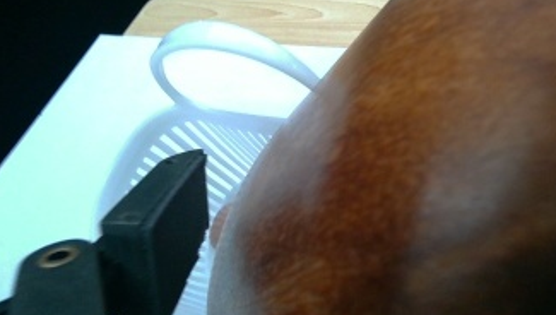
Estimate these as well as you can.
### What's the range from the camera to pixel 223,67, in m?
Approximately 0.356 metres

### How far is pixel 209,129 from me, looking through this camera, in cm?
Approximately 20.5 centimetres

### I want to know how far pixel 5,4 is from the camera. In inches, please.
Approximately 35.6 inches

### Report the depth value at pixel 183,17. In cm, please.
Approximately 47.4 centimetres

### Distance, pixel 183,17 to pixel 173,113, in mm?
Approximately 321 millimetres

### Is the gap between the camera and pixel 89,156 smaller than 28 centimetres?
No

